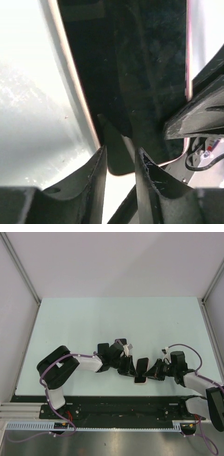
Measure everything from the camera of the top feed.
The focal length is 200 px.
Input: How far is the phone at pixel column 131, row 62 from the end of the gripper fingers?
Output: 6.2 cm.
